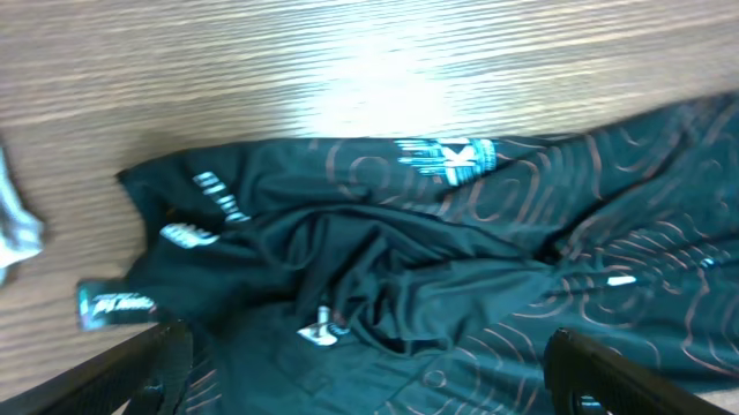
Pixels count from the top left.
distance from camera to the surface at (478, 31)?
The surface at (478, 31) sits about 24.4 centimeters away.
Who's closer to the camera, the surface at (404, 19) or the surface at (76, 377)?
The surface at (76, 377).
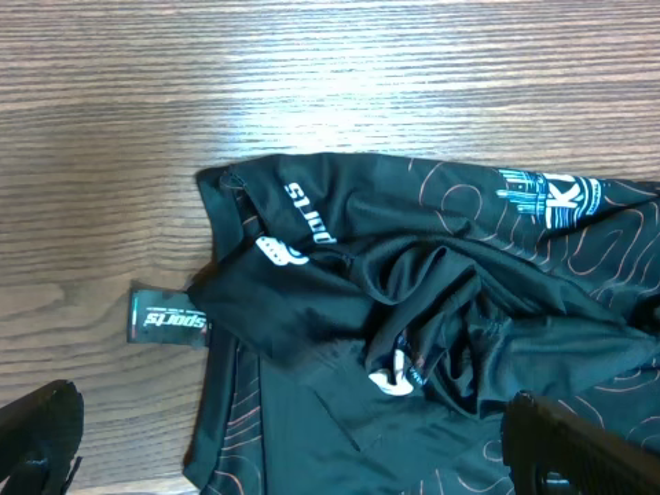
distance from camera to the surface at (278, 107)?
The surface at (278, 107) sits about 23.3 centimeters away.
Who's closer to the camera, the surface at (160, 186) or the surface at (646, 30)?
The surface at (160, 186).
